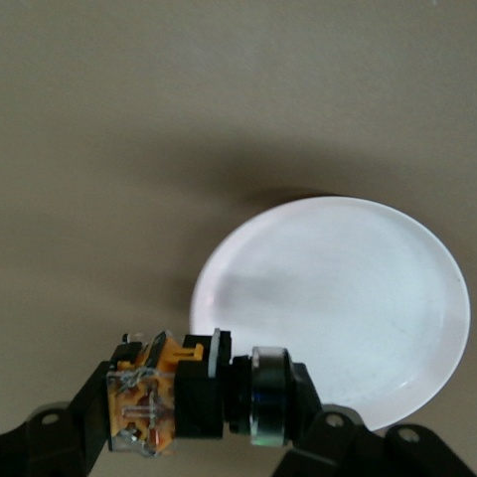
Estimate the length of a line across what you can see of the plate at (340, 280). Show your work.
Real size ~ 17.7 cm
Edges: (229, 235), (458, 360)
Apparent size = sqrt((458 - 229)**2 + (360 - 235)**2) = 261 px
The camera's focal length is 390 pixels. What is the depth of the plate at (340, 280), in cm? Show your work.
Depth = focal length * real size / apparent size = 390 * 17.7 / 261 = 26.4 cm
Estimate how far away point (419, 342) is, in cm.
27.5
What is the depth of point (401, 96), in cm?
23.2
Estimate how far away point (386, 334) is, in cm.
27.9
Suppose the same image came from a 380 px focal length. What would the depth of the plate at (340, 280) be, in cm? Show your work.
Depth = focal length * real size / apparent size = 380 * 17.7 / 261 = 25.8 cm
